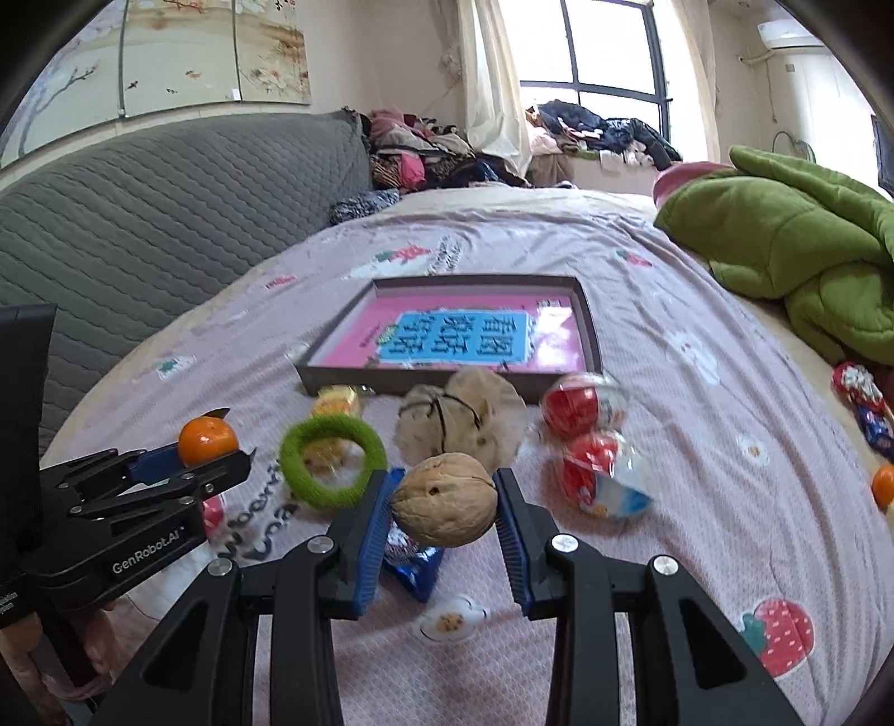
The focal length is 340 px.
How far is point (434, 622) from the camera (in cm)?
14.2
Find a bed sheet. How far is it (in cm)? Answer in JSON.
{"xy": [731, 479], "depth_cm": 17.9}
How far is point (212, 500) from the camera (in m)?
0.230
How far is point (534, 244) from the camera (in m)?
0.618
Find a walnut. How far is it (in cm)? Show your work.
Pixel: (445, 500)
Endpoints: (398, 524), (491, 480)
Span in the image = √((491 − 398)² + (524 − 480)²) = 103 px
True span ≈ 3.2 cm
Distance from the camera = focal length × true span ÷ span in the image = 340 × 3.2 ÷ 103 = 10.6 cm
